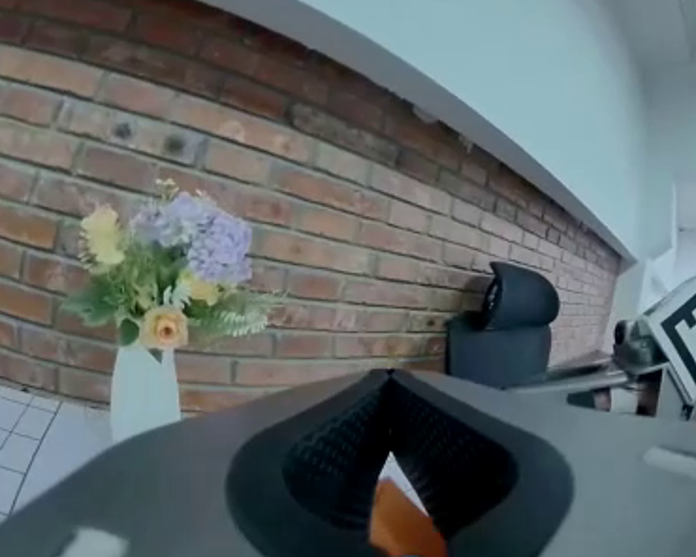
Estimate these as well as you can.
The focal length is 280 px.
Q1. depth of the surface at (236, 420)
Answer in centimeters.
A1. Somewhere near 7.6 centimeters.

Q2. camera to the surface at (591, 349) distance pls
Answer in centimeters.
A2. Roughly 145.1 centimeters.

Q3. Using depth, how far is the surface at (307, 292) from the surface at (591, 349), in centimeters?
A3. 192.1 centimeters or so.

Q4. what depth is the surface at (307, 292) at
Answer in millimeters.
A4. The surface at (307, 292) sits about 526 millimeters away.

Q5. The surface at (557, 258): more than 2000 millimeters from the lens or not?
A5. no

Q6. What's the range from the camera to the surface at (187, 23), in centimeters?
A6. About 32.4 centimeters.

